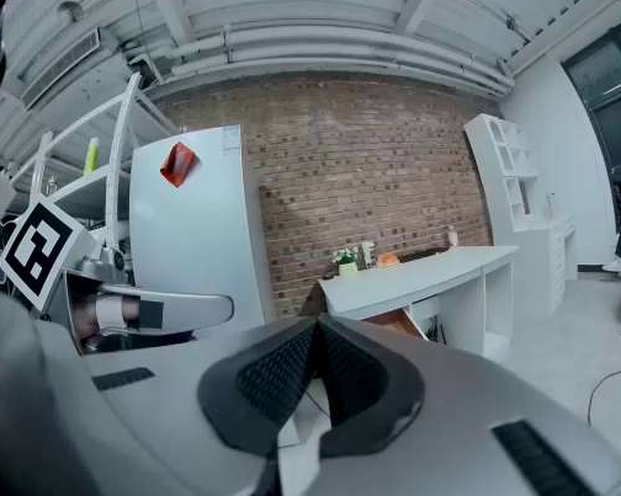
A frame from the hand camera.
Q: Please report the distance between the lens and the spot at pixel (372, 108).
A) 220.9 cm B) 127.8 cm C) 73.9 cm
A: B
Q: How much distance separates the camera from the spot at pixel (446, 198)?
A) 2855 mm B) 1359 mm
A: B
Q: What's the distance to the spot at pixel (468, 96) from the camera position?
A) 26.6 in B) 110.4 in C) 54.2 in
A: C
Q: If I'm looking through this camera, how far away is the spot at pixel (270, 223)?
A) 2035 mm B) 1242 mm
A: B
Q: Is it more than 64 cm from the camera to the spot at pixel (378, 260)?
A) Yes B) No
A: A
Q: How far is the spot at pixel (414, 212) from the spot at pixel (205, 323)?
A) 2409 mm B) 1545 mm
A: B
